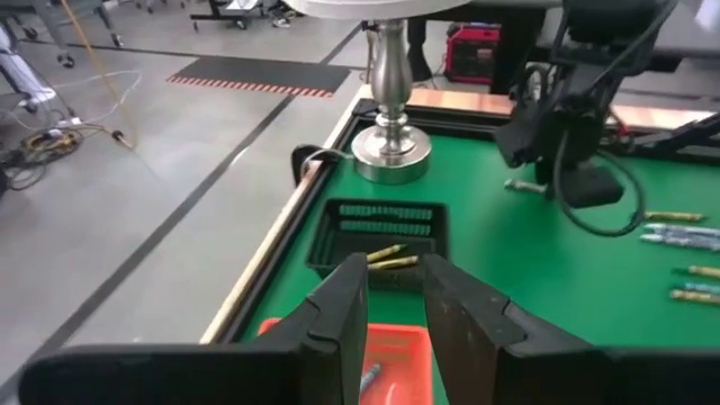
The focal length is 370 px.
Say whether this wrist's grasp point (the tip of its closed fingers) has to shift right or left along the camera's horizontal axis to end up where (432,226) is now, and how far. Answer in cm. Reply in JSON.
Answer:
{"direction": "right", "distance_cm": 7.7}

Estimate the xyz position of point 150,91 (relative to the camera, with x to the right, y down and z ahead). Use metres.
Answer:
(-1.688, -0.906, 2.865)

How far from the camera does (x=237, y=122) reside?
244.5cm

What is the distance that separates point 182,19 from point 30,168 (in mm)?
2768

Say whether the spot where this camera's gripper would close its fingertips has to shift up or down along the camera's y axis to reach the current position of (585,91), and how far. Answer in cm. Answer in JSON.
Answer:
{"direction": "up", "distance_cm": 12.6}

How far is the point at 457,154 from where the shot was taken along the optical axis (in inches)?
24.12

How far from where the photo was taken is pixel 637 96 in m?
2.363

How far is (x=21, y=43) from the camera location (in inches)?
145.63

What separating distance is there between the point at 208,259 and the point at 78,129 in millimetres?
1720

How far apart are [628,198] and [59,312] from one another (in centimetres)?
186.3

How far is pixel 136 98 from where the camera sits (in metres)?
2.775

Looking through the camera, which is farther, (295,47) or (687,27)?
(295,47)

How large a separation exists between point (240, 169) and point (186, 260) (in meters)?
0.654

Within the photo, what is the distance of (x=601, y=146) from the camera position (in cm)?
59.1

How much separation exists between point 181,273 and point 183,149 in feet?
3.324

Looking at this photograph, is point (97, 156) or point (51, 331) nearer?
point (51, 331)

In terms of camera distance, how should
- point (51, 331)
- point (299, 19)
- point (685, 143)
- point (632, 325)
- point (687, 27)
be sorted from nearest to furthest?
point (632, 325), point (685, 143), point (687, 27), point (51, 331), point (299, 19)

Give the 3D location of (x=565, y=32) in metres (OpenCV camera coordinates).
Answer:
(0.200, -0.172, 0.357)

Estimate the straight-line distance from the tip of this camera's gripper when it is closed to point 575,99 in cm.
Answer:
32.4

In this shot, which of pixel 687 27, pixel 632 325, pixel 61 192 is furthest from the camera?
pixel 61 192

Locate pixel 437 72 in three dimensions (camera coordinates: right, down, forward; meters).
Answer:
(0.556, -1.004, 2.737)

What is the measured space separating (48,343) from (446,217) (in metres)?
1.611

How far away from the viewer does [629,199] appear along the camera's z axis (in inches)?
20.07

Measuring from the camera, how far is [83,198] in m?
1.932

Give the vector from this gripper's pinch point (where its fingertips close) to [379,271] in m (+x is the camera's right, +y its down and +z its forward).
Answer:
(0.007, 0.050, 0.277)

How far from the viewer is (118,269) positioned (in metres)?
1.566

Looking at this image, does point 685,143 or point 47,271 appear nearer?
point 685,143
